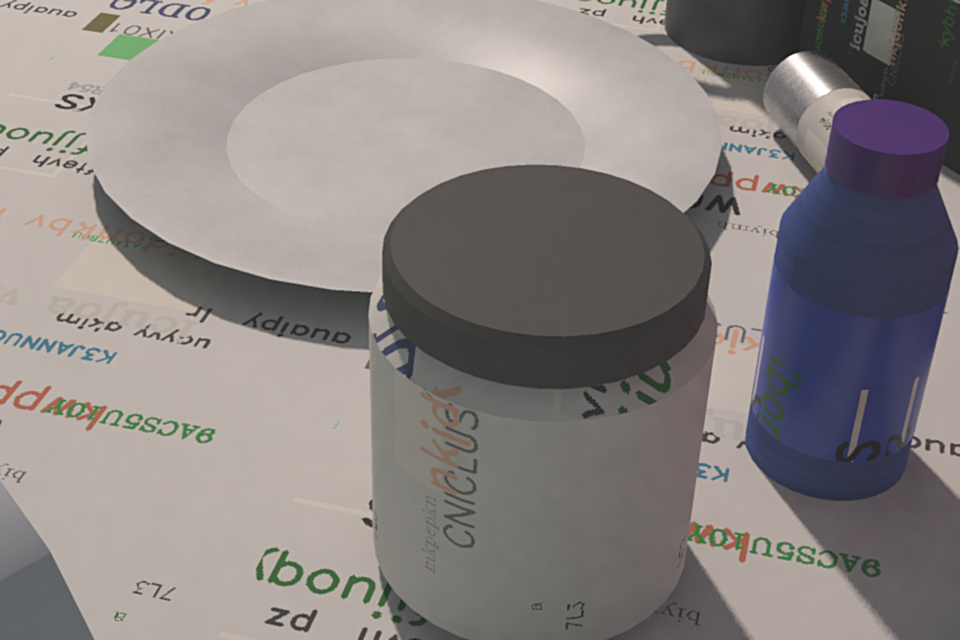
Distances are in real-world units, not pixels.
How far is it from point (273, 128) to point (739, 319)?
20.6cm

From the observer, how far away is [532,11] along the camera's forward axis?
689 millimetres

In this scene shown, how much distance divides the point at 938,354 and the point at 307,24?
31.2 cm

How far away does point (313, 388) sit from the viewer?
490 millimetres

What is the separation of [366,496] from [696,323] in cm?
12.9

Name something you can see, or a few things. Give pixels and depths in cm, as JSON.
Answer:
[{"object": "bottle", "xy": [854, 307], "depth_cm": 41.4}]

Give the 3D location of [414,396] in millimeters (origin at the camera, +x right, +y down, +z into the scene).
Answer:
(-15, 18, 364)

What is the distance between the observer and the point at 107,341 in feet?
1.663

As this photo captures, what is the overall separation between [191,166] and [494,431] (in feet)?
0.865

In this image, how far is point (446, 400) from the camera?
1.172 ft

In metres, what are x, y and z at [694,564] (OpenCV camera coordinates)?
(0.059, 0.068, 0.431)

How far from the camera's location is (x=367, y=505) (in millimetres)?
447

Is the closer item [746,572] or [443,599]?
[443,599]

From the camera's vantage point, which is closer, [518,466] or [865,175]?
[518,466]

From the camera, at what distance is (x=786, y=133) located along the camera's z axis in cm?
61.4

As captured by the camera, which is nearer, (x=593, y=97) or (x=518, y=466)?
(x=518, y=466)

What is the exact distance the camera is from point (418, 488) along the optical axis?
0.380 m

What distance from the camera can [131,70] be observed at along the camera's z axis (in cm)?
63.1
